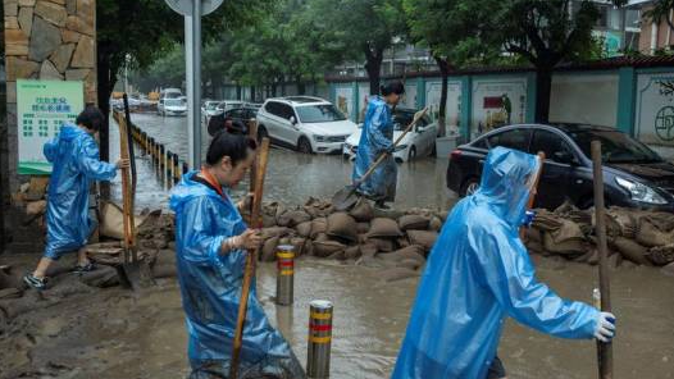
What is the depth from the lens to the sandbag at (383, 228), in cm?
893.8
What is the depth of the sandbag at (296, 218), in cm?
931.2
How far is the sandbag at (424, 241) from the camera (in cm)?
884.4
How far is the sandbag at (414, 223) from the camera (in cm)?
906.2
